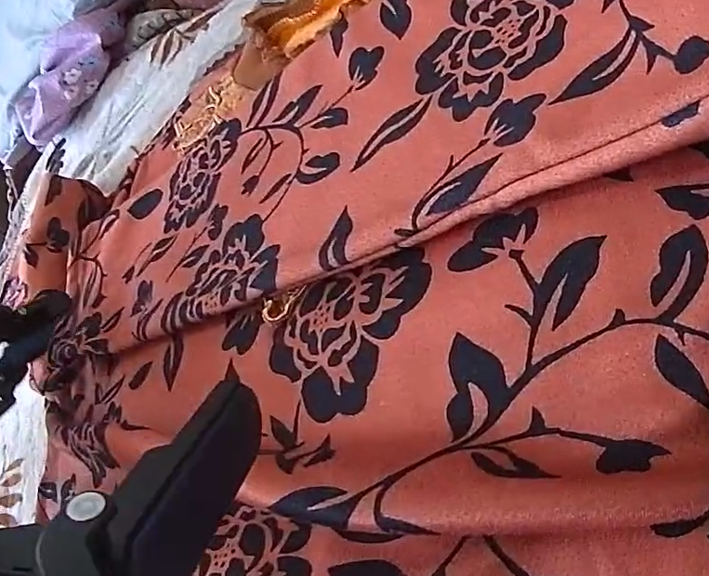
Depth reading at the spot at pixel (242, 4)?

Depth: 0.497 meters.

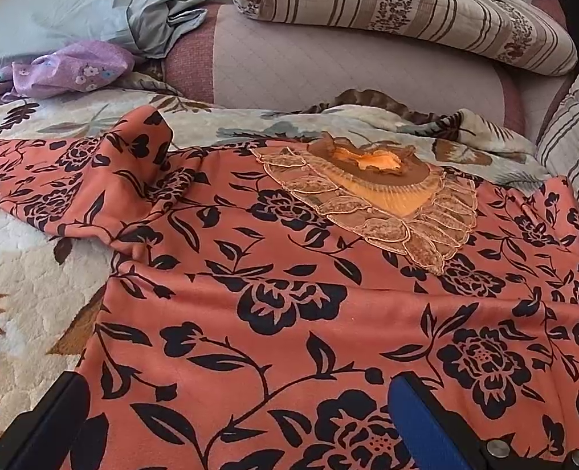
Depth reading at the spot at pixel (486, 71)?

Depth: 0.638 meters.

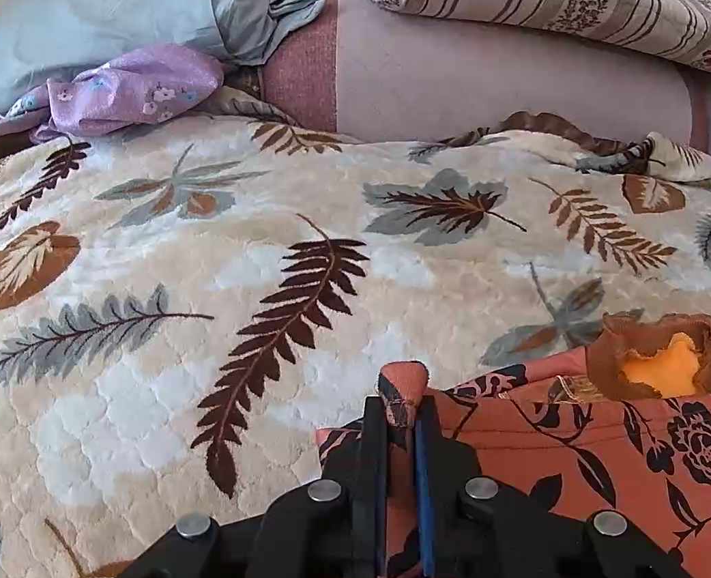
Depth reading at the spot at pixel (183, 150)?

Depth: 0.437 meters.

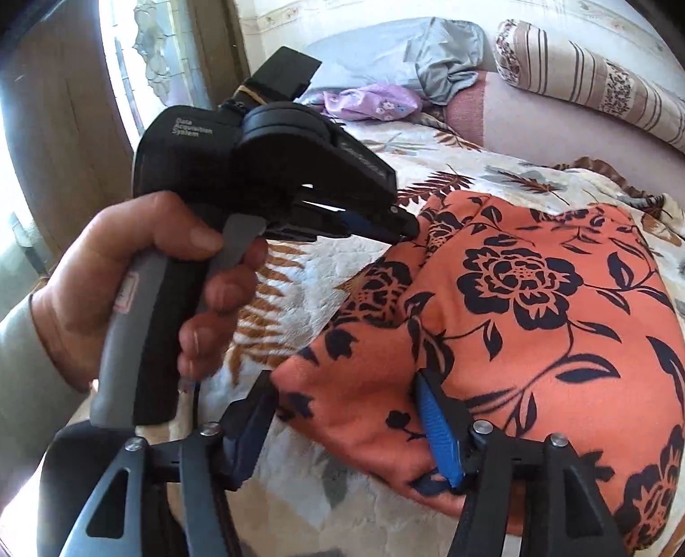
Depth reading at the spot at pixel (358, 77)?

Depth: 0.594 meters.

